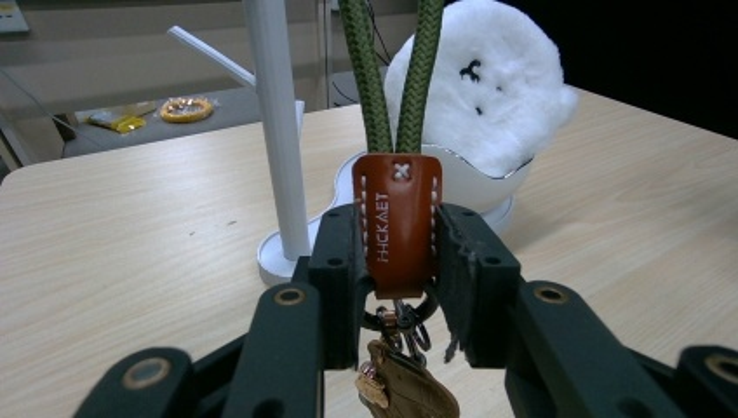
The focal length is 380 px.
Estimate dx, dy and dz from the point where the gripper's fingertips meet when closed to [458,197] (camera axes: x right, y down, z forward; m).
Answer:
(0.055, -0.016, 0.158)

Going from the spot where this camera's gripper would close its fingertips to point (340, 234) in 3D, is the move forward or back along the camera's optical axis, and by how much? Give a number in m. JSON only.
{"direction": "back", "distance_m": 0.029}

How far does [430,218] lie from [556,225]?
0.29m

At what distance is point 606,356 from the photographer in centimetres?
5.4

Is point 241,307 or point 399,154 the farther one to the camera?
point 241,307

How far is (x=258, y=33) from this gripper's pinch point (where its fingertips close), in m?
0.13

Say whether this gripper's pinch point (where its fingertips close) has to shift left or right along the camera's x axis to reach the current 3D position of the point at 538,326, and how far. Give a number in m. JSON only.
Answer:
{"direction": "right", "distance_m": 0.018}

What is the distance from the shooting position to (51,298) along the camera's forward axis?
0.833 feet

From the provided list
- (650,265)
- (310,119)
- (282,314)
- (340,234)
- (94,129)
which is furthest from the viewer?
(94,129)

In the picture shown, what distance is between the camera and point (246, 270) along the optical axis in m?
0.28

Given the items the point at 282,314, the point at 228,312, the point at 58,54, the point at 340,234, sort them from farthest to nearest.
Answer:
1. the point at 58,54
2. the point at 228,312
3. the point at 340,234
4. the point at 282,314

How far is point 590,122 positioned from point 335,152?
1.205 ft

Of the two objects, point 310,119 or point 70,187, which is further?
point 310,119

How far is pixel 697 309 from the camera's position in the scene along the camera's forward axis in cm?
26.4

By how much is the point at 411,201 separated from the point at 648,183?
0.43 meters

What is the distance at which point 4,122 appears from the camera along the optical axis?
4.045ft

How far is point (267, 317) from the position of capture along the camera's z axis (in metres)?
0.06

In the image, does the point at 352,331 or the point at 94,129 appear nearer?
the point at 352,331

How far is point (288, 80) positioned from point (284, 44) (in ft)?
0.06

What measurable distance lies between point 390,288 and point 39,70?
161.3 centimetres

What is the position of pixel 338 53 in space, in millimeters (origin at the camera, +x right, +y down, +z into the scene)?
(-140, -710, 1715)

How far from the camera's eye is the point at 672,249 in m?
0.32

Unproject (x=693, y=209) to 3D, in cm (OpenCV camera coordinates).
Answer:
(31.4, 0.1, 36.3)

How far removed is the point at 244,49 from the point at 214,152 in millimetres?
1199

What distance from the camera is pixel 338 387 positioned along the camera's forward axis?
0.21 meters

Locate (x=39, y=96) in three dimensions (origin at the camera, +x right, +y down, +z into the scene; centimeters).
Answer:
(-109.4, -37.3, 124.2)

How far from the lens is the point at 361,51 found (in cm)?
9.1
